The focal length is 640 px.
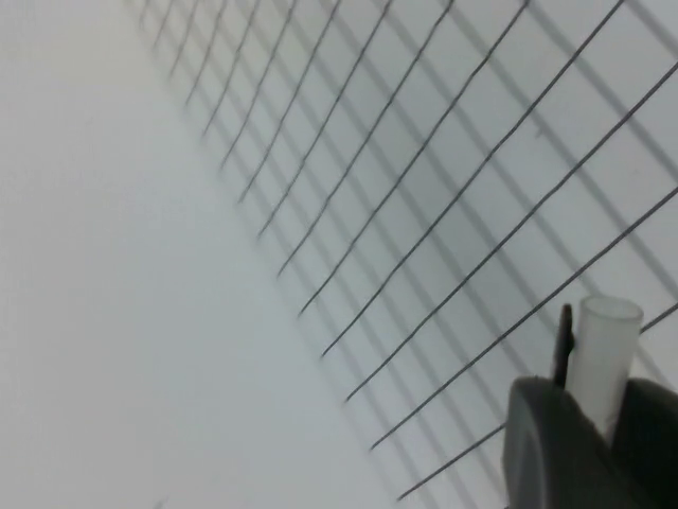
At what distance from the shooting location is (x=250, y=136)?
656 millimetres

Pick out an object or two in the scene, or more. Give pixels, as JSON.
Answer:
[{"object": "pen cap", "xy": [604, 344]}]

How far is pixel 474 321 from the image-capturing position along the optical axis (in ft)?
1.57

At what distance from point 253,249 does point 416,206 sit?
0.631 feet

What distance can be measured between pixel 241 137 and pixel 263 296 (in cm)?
18.0

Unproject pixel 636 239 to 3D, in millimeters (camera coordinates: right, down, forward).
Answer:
(174, -14, 373)

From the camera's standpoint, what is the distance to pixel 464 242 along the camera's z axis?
473 millimetres

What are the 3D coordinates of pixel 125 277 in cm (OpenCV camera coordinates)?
(-17.6, 1.2, 54.0)

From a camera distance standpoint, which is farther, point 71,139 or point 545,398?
point 71,139

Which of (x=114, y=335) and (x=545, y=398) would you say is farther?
(x=114, y=335)

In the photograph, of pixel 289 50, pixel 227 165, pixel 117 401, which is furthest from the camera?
pixel 227 165

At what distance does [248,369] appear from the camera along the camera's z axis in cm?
55.3

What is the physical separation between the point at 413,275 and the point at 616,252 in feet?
0.56

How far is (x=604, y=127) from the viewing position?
1.235ft

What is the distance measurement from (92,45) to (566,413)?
67.8cm

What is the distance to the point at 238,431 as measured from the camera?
518mm

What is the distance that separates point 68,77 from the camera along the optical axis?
62.0 centimetres

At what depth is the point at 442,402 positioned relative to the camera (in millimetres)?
518
